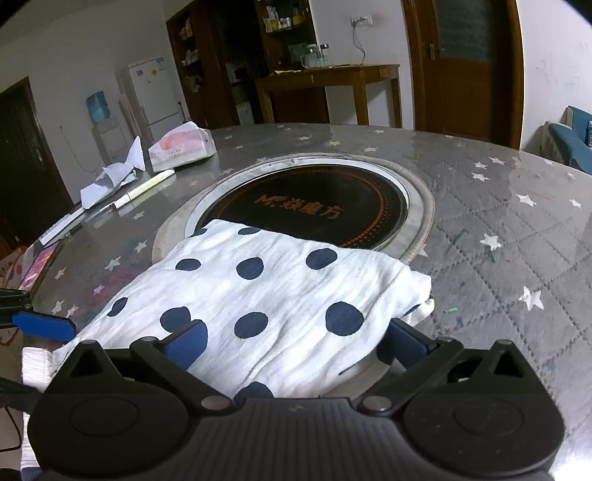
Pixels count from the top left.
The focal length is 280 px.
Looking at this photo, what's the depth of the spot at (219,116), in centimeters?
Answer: ~328.4 centimeters
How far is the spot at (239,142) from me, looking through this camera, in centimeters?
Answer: ~58.3 centimeters
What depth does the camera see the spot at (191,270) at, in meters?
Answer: ~0.194 meters
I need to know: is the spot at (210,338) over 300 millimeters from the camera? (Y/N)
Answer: N
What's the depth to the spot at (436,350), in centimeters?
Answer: ~8.2 centimeters
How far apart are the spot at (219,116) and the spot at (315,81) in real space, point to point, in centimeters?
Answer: ~238.6 centimeters
